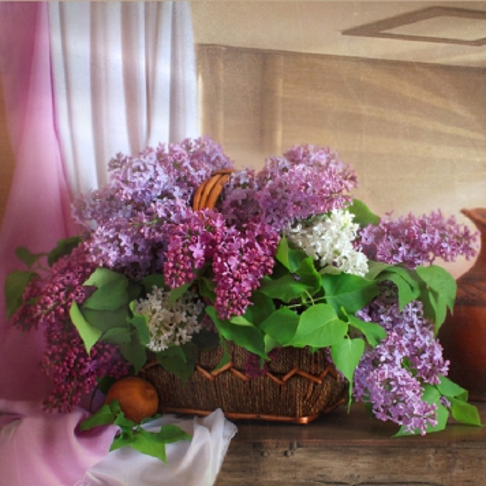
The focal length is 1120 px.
Question: Estimate depth: the lilac bouquet.
Answer: 4.1 ft

Question: How far from the wicker basket at [235, 388] is the pink lilac blossom at [64, 333]?
Answer: 0.7 ft

Question: For this image, determine the depth of the orange fruit.
Answer: 4.4 ft

Question: Could you estimate how far the wicker basket at [235, 388] is from the camera?
Answer: 4.4 ft

Question: Please tell me the depth of the pink lilac blossom at [64, 333] as seen from the camera.
Answer: 4.4 ft

Question: I need to know if pixel [225, 268] is closer than 8.3 ft to the camera. (yes/no)
Answer: Yes

Question: distance from camera to pixel [51, 356]?
Answer: 4.4 ft

